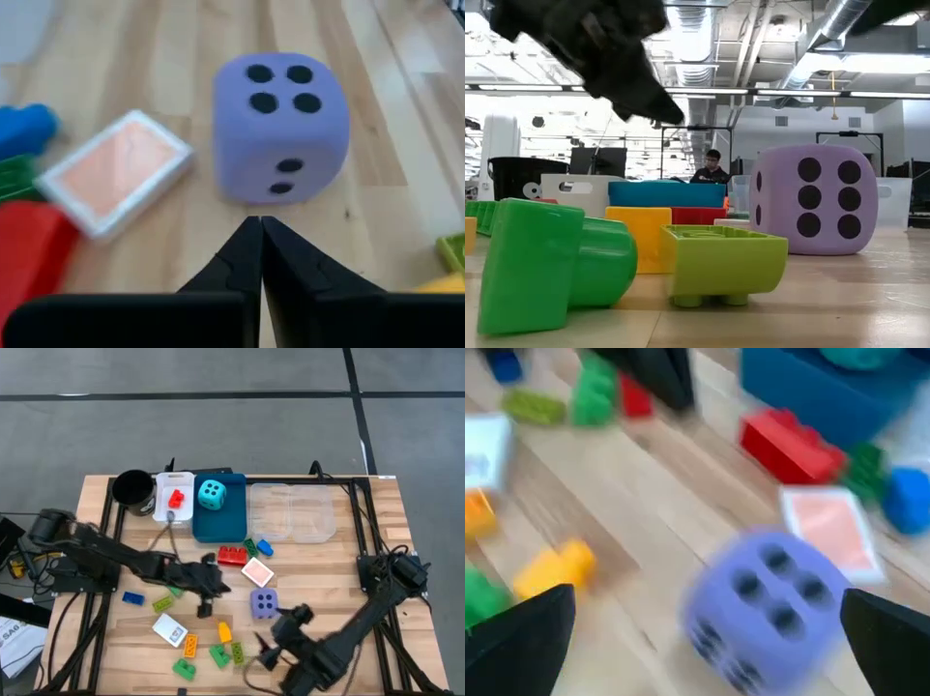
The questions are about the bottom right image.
Which horizontal and vertical shift centers the end effector on the die at pixel (767,610), in cm? The move is 3.8 cm right and 5.0 cm down.
How far does the die at pixel (767,610) lie from the point of view of this shot, in cm? Somewhere near 19.7 cm.
